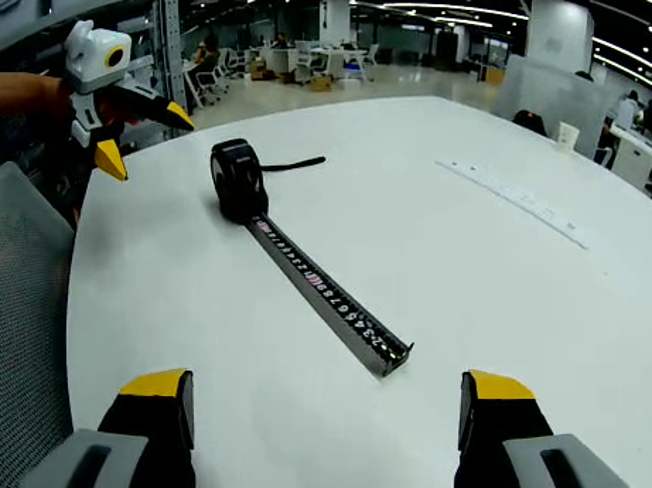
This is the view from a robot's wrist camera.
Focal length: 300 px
which one closer to camera, the spot at pixel x=241, y=474 or the spot at pixel x=137, y=96? Reply in plain English.
It looks like the spot at pixel x=241, y=474 is nearer.
How far is the spot at pixel x=116, y=384 from me, looking through this camera, in cm? Reply in plain English.
About 17.2 centimetres from the camera.
Which of the spot at pixel x=251, y=249 and the spot at pixel x=150, y=327 is at the greater distance from the camera? Reply in plain English.
Looks like the spot at pixel x=251, y=249.
What's the as-the-crow-flies distance from the spot at pixel x=251, y=249 to the spot at pixel x=116, y=384, in cm? Reply in plain English.
It comes to 18.7 centimetres.
What's the camera depth reading for the spot at pixel x=279, y=91, in cm? Reply in plain English.
Close to 400.5 centimetres.
Say how far the spot at pixel x=137, y=96 is from the spot at pixel x=241, y=474. Measure in cm. Reply in plain English.
Looks like 38.7 centimetres.
how about the spot at pixel x=439, y=65, is it farther than 1000 centimetres from the camera
Reply YES or NO.
NO
